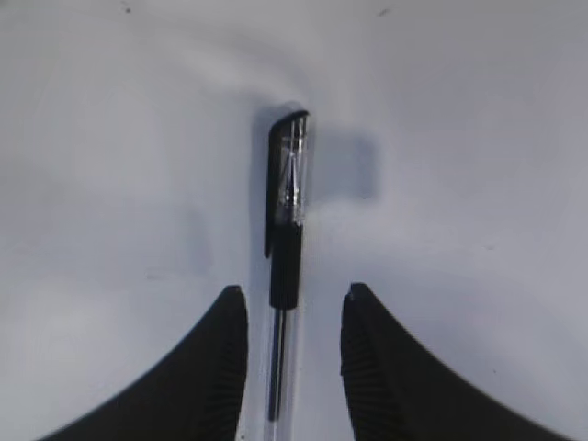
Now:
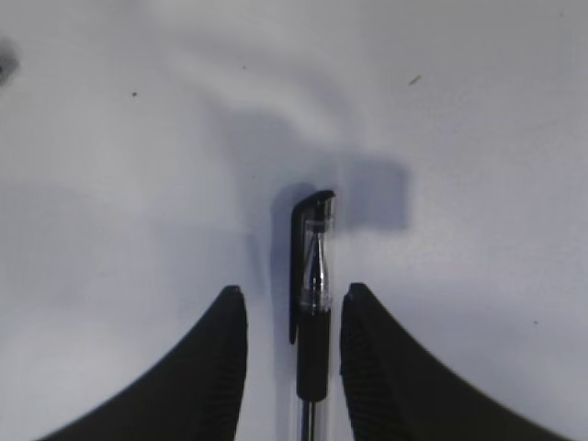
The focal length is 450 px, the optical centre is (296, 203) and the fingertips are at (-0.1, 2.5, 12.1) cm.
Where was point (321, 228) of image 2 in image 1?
[296, 144]
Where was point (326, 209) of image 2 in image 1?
[301, 127]
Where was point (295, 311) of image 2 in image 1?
[270, 227]
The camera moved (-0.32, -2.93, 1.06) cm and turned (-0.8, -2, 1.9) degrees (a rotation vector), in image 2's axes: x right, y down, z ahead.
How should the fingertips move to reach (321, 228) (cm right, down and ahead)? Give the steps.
Same point in image 1: (296, 144)
Lens distortion: small
Without the rotation = (296, 144) rotated by (0.8, 2, -1.9) degrees = (310, 137)
Disparity in y = 137 - 228 = -91 px
Pixels from centre = 137 - 203 = -66 px
Depth = (focal length * move down - pixels from centre * move ahead) / disparity = (450 * (-2.93) - (-66) * 1.06) / (-91) = (-1318.5 - (-69.96)) / (-91) = -1248.54 / (-91) = 13.7 cm
Right of the camera = (x - centre x) * depth / focal length = (321 - 296) * 13.7 / 450 = 0.8 cm
Down from the camera = (y - centre y) * depth / focal length = (228 - 203) * 13.7 / 450 = 0.8 cm
Offset = (right, down, depth) - fingertips = (0.8, 0.8, 13.7) - (-0.1, 2.5, 12.1) = (0.9, -1.7, 1.6) cm
Between the fingers? no
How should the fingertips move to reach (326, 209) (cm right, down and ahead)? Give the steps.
Same point in image 1: (301, 127)
Lens distortion: small
Without the rotation = (301, 127) rotated by (0.8, 2, -1.9) degrees = (314, 120)
Disparity in y = 120 - 209 = -89 px
Pixels from centre = 120 - 203 = -83 px
Depth = (focal length * move down - pixels from centre * move ahead) / disparity = (450 * (-2.93) - (-83) * 1.06) / (-89) = (-1318.5 - (-87.98)) / (-89) = -1230.52 / (-89) = 13.8 cm
Right of the camera = (x - centre x) * depth / focal length = (326 - 296) * 13.8 / 450 = 0.9 cm
Down from the camera = (y - centre y) * depth / focal length = (209 - 203) * 13.8 / 450 = 0.2 cm
Offset = (right, down, depth) - fingertips = (0.9, 0.2, 13.8) - (-0.1, 2.5, 12.1) = (1.0, -2.3, 1.7) cm
Between the fingers? no
